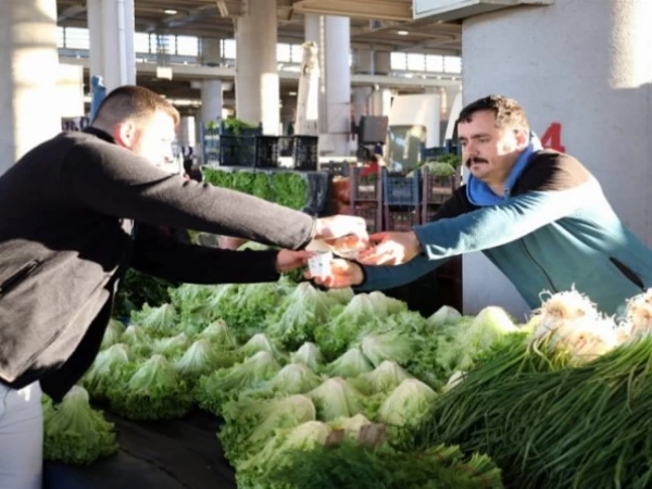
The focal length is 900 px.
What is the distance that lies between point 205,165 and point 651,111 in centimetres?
593

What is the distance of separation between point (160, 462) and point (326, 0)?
7608 mm

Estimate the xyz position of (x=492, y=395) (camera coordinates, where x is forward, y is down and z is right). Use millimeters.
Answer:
(2026, 339, 376)

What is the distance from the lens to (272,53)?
71.6ft

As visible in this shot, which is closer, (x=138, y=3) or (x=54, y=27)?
(x=54, y=27)

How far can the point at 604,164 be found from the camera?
4341 mm

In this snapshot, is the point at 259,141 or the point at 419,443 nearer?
the point at 419,443

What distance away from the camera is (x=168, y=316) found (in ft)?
13.9

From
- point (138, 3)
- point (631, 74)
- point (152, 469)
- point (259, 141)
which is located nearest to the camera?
point (152, 469)

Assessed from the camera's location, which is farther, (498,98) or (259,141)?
(259,141)

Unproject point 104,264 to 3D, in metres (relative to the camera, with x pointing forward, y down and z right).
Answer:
(2.36, 0.05, -0.59)

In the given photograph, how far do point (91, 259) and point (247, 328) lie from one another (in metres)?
1.78

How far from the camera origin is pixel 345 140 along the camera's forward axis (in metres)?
22.1

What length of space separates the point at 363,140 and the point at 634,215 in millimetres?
17881

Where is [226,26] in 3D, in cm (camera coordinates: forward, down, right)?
(3845, -938, -428)

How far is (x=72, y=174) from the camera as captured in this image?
2150 millimetres

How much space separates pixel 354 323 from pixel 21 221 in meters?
1.60

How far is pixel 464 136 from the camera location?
9.30 ft

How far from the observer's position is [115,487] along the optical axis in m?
2.63

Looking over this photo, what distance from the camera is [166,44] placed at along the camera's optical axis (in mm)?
40671

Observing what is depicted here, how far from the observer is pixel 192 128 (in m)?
32.7

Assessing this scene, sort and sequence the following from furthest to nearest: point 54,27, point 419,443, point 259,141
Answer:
point 54,27 > point 259,141 > point 419,443

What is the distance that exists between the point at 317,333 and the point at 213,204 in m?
1.50
